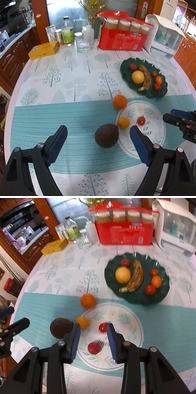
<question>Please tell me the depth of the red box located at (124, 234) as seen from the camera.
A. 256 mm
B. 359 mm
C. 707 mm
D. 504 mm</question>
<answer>B</answer>
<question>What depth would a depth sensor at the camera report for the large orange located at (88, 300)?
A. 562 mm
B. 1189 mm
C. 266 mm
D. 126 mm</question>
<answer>C</answer>
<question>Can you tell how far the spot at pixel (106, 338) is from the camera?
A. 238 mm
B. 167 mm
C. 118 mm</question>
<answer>A</answer>
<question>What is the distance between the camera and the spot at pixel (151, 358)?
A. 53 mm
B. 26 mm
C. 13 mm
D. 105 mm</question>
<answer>A</answer>
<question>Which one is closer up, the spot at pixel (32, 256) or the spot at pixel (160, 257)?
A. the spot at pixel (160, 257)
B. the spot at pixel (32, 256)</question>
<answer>A</answer>
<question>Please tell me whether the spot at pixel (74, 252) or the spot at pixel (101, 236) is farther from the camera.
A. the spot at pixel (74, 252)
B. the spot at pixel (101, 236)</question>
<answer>A</answer>
